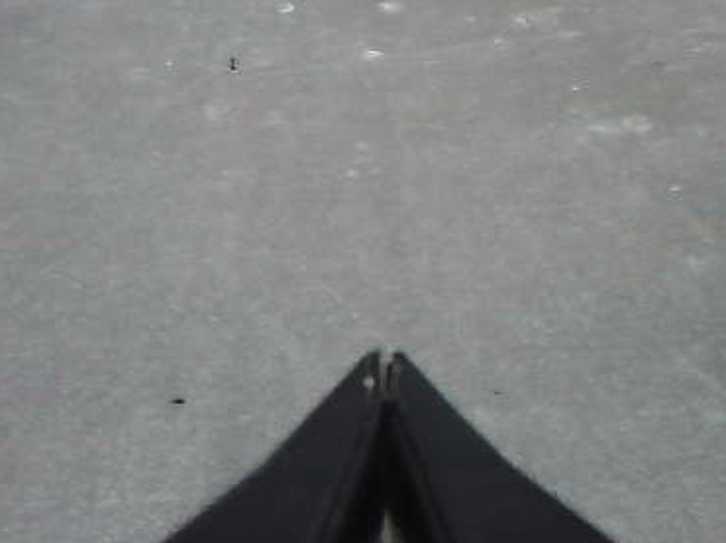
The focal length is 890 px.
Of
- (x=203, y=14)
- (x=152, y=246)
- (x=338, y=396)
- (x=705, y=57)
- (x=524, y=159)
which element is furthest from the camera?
(x=203, y=14)

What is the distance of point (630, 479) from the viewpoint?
10.13 inches

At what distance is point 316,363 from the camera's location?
29.0cm

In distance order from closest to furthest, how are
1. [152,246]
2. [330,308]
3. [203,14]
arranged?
[330,308] < [152,246] < [203,14]

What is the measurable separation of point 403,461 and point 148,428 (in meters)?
0.180

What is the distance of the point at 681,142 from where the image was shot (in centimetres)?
40.5

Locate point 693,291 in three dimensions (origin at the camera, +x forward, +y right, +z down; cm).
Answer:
(32.2, 12.0, 0.7)

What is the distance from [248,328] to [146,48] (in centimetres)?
23.2

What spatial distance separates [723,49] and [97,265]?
0.355m

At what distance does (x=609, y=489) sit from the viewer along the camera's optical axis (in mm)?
254

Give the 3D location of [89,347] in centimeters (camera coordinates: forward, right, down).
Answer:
(29.4, -8.9, 2.5)

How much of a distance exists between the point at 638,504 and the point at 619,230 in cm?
13.1

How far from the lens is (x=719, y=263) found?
1.098 ft

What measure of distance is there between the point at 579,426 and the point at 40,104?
29.1cm

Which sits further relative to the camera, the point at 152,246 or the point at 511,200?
the point at 511,200

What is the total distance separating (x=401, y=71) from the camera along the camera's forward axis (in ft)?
1.498

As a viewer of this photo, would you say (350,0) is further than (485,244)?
Yes

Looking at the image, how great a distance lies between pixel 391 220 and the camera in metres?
0.353

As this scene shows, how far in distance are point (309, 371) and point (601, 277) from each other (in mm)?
116

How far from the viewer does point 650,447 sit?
266mm

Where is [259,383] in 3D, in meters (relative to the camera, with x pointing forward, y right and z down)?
(0.283, -0.032, 0.035)

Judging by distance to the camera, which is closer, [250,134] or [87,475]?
[87,475]

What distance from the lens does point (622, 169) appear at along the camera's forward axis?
1.264 feet
